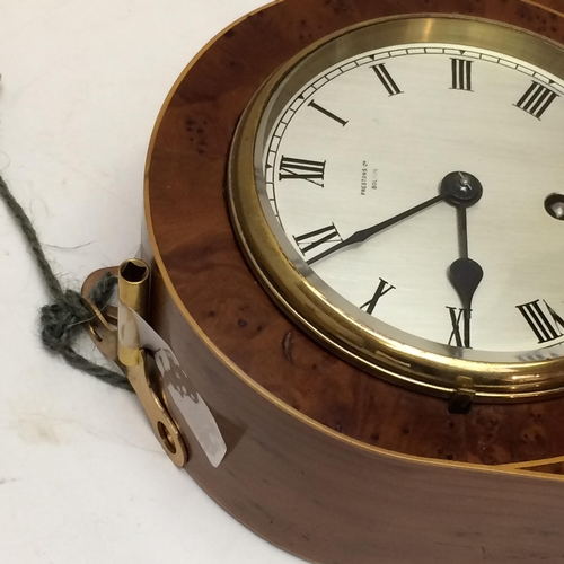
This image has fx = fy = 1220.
Q: What depth would a depth sensor at the camera report for the brass clip? Report lengths in centimeters.
A: The depth is 36.1 cm.
Q: Say the depth of the clock center screw. Report lengths in centimeters.
A: 34.9 cm, roughly.
Q: I'd like the distance from the camera to the black clock hand @ [464, 265]. Report lengths in centimeters.
A: 33.5 cm from the camera.
Q: Tell me the distance between the brass clip @ [132, 349] and the black clock hand @ [464, 265]. Report lengths in centimeters.
A: Just about 10.1 cm.
Q: Tell me if point [455, 322] is farther away than point [1, 267]. Return a boolean.
A: False
Q: Which is closer to where the photo was taken from, point [468, 342] or point [10, 377]?
A: That would be point [468, 342].
Q: Say how far the minute hand @ [377, 228] is from the clock center screw @ [461, 188]. Report lengths in centimeters.
A: Just about 2.9 cm.
